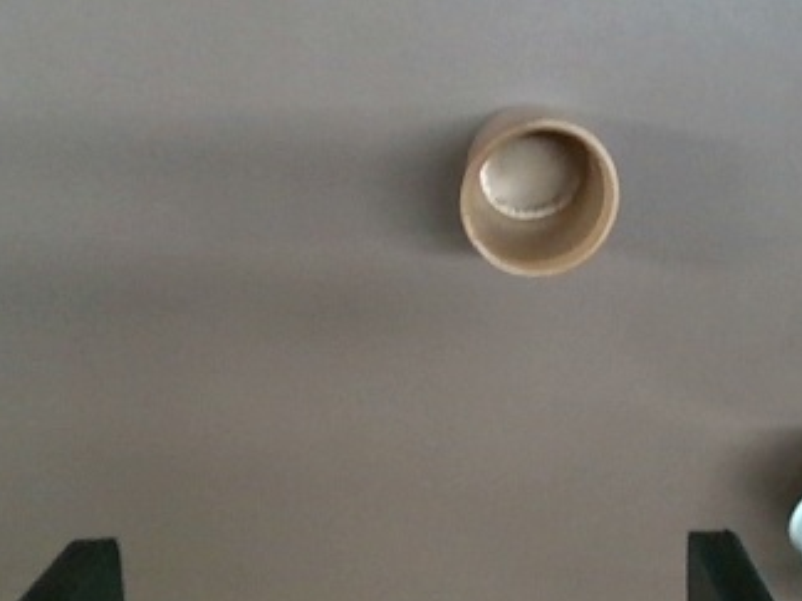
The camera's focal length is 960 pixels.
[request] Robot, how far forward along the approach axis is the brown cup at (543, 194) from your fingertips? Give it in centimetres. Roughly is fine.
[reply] approx. 44 cm
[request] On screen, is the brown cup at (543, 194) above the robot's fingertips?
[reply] yes
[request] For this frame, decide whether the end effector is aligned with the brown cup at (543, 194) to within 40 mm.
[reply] no
